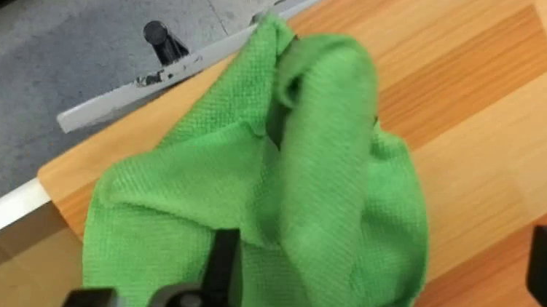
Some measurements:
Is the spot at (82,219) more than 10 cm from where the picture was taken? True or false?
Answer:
True.
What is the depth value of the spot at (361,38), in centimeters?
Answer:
About 25.0 cm.
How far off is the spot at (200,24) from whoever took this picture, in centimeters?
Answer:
Depth: 81.4 cm.
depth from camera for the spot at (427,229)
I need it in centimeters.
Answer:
Estimated at 26.6 cm.
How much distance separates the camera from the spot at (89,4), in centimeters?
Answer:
Estimated at 79.9 cm.
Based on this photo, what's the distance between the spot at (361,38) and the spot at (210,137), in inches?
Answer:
It's about 3.3 in.
